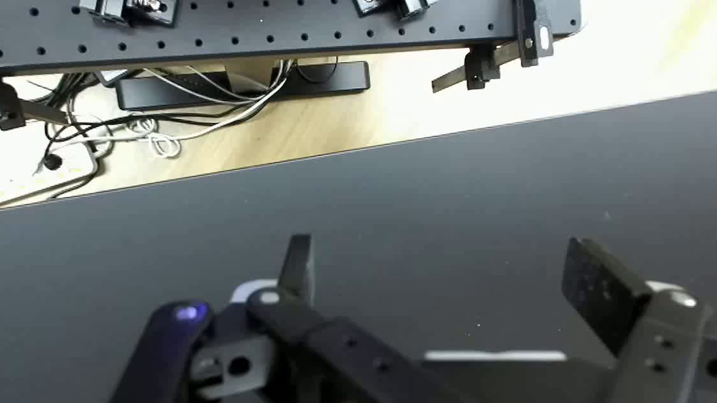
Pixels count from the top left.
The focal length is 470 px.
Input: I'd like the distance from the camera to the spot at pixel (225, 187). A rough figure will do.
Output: 0.4 metres.
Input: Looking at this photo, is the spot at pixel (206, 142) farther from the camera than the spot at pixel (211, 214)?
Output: Yes.
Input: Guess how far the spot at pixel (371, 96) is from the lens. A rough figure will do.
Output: 1.4 metres.
